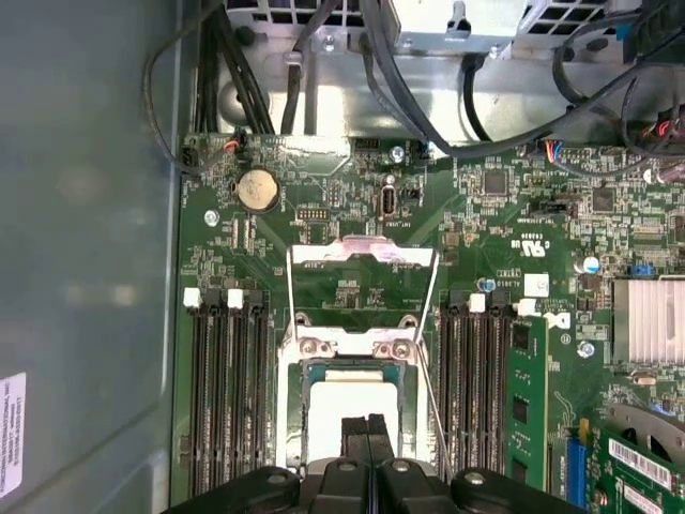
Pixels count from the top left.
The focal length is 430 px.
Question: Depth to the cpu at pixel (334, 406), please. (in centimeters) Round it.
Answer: 21 cm

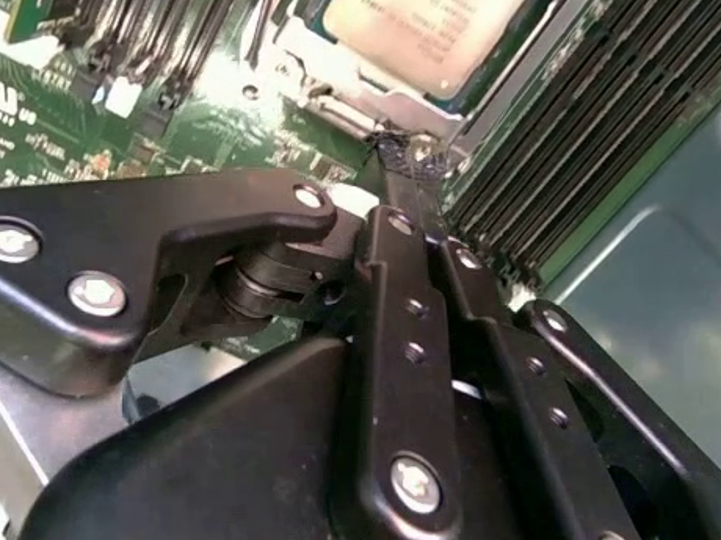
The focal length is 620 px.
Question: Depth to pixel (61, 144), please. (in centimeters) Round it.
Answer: 19 cm

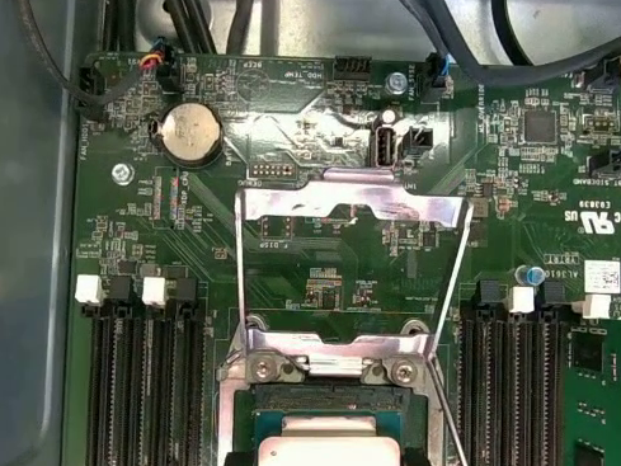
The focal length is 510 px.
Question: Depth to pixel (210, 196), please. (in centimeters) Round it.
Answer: 17 cm

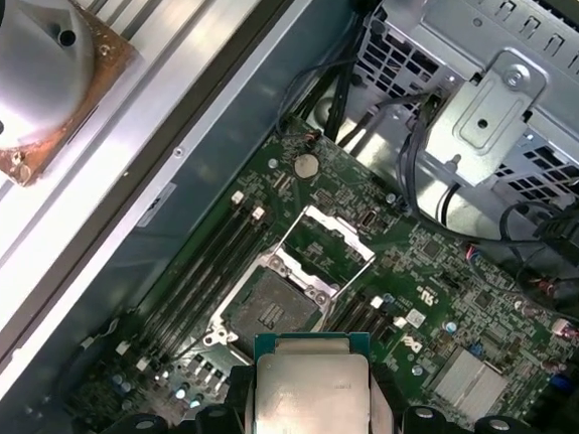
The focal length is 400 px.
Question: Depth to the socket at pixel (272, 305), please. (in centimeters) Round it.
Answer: 32 cm

